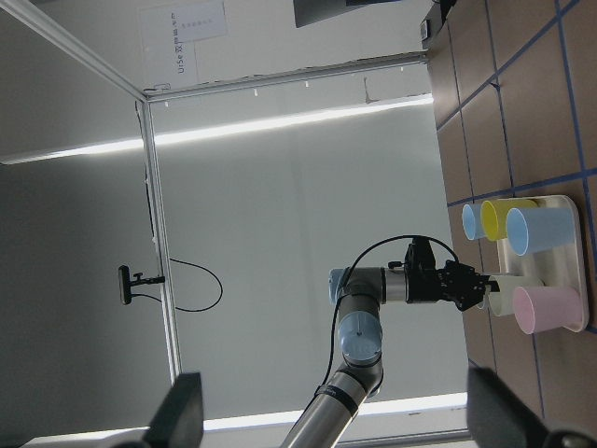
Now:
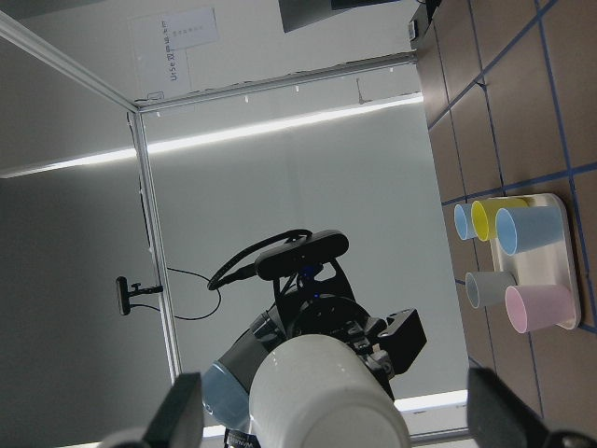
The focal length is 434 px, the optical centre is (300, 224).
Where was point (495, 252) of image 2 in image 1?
[502, 253]
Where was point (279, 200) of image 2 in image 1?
[282, 196]
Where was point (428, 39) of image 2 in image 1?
[441, 39]
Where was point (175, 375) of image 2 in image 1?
[175, 370]
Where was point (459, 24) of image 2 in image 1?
[474, 24]
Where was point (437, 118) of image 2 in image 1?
[446, 118]
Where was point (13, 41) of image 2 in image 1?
[27, 23]
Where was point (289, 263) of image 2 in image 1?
moved
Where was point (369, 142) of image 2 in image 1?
[375, 141]
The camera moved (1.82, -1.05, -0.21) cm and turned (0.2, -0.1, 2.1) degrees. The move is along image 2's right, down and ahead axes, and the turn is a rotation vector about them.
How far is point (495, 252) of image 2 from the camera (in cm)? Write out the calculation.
In image 1: (502, 253)
Lens distortion: small
Corrected for the turn = (502, 253) rotated by (-0.2, 0.1, -2.1) degrees = (504, 247)
Shift in x = 504 - 495 = 9 px, too small to triangulate
Depth ≈ 97.0 cm
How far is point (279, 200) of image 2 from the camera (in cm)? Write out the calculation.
In image 1: (282, 196)
Lens distortion: small
Corrected for the turn = (282, 196) rotated by (-0.2, 0.1, -2.1) degrees = (282, 198)
Shift in x = 282 - 279 = 3 px, too small to triangulate
Depth ≈ 261.8 cm
